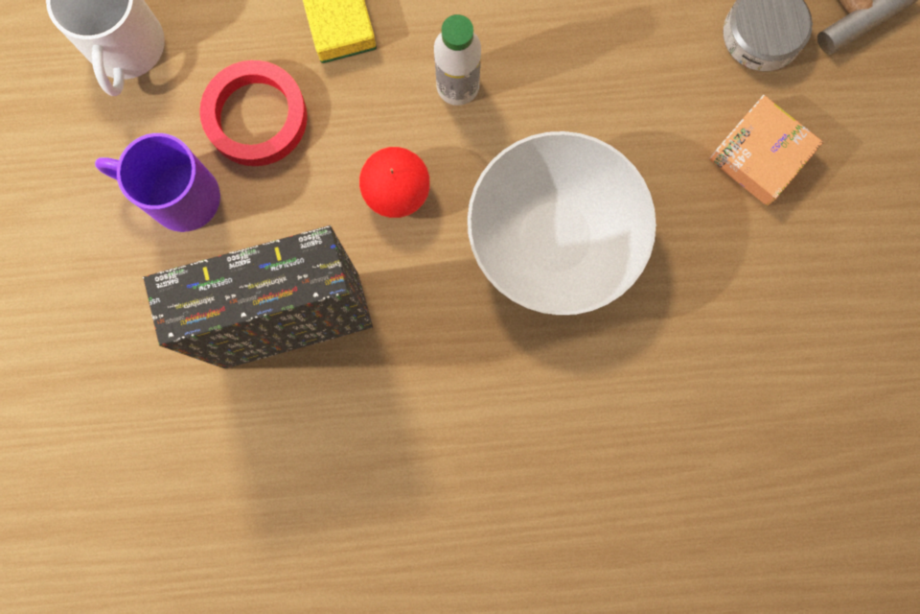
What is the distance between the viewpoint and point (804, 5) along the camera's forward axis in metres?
0.96

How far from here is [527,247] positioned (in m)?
0.95

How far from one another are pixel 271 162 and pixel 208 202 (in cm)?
8.1

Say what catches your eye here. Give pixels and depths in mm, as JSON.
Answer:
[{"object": "box", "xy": [766, 151], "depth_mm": 939}]

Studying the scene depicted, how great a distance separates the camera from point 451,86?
93.1 centimetres

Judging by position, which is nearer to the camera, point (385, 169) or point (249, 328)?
point (249, 328)

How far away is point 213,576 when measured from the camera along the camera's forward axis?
905mm

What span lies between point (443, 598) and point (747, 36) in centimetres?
64.3

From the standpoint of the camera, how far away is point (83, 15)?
0.97 m

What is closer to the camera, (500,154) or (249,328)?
(249,328)

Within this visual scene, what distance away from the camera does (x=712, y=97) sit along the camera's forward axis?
0.98 m

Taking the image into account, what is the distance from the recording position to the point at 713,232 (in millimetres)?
957

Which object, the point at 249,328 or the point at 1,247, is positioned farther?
the point at 1,247

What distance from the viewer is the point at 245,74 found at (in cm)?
95.9

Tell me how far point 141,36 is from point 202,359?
0.34 metres

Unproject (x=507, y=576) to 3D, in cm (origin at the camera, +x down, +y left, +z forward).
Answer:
(26.2, -4.6, 90.4)

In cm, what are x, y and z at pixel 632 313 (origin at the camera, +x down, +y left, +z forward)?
(0.6, -17.5, 94.4)

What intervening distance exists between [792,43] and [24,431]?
0.87 metres
